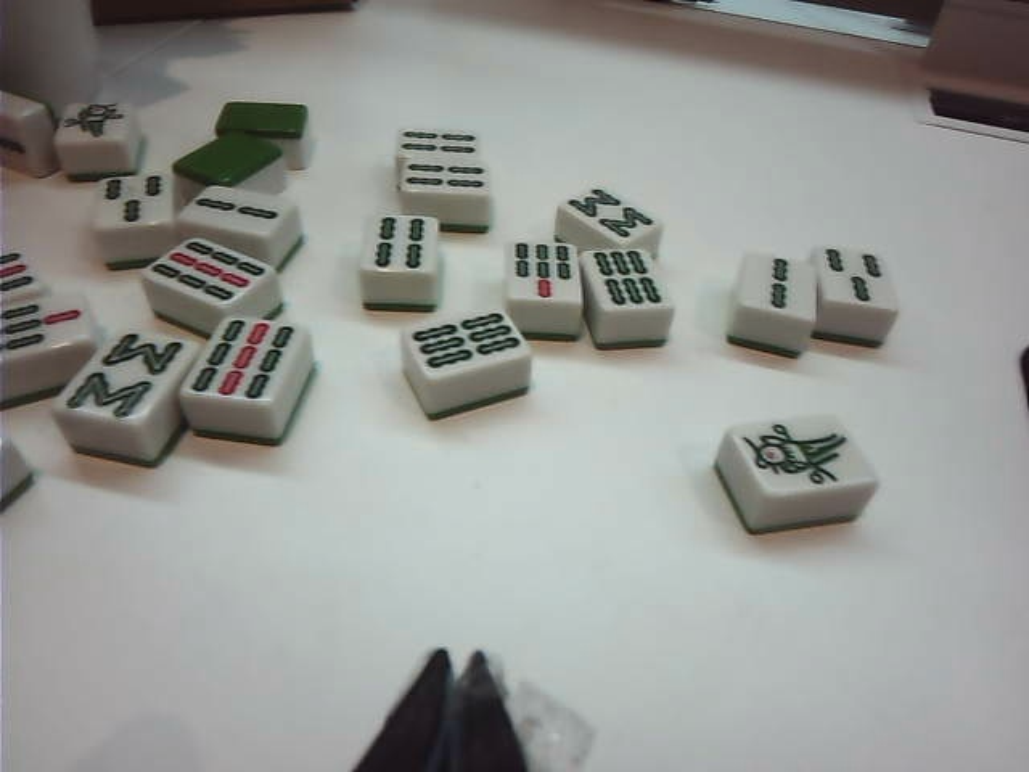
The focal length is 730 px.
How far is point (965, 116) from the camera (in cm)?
52.2
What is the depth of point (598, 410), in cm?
29.0
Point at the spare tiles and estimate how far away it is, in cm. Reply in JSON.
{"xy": [465, 356], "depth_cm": 27.5}
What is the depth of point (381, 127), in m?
0.45
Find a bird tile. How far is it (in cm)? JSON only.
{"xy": [796, 472], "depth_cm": 24.6}
